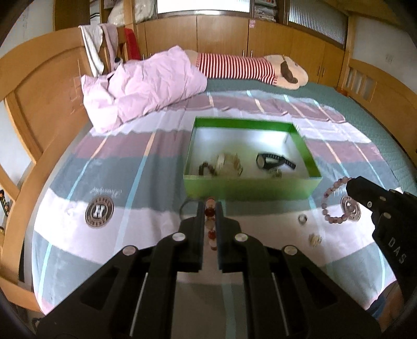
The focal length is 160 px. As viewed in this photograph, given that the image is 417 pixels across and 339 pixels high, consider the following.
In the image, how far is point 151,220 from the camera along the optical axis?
283 mm

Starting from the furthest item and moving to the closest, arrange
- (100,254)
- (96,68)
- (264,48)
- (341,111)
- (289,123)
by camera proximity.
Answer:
(264,48)
(341,111)
(96,68)
(289,123)
(100,254)

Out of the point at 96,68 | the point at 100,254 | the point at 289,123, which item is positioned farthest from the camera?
the point at 96,68

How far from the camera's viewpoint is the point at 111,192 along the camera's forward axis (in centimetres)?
32.7

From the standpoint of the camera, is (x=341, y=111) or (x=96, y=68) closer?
(x=96, y=68)

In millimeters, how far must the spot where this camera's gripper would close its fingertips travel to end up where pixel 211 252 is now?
164

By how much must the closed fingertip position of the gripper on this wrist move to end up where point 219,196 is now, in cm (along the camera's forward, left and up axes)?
(18.3, -2.0, -2.6)

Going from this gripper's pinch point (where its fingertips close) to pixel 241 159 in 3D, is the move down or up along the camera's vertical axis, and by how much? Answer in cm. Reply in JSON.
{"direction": "up", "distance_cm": 5.2}

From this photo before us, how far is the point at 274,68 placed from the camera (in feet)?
2.813

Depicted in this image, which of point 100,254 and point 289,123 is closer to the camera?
point 100,254

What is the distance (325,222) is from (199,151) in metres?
0.362

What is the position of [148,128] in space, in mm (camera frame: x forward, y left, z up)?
(509, 207, 127)

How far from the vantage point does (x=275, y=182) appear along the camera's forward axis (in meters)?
0.273

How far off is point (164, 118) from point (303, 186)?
19.62 inches

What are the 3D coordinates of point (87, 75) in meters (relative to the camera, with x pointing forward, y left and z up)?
(0.466, 0.533, 0.395)

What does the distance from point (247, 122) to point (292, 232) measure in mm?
295

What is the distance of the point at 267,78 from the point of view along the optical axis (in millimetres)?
886

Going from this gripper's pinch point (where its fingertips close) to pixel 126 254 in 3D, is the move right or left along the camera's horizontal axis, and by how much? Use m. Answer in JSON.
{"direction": "left", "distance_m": 0.039}

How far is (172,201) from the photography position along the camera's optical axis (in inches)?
12.58

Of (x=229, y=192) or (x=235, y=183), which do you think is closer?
(x=235, y=183)

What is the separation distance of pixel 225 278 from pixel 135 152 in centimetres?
38.4

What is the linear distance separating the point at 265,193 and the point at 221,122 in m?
0.221

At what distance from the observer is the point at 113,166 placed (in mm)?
387

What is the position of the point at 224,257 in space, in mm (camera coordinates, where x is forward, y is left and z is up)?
(68, -8, -44)

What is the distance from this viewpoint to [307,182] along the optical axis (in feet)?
0.900

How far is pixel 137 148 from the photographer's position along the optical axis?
437 mm

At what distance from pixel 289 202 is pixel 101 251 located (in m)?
0.407
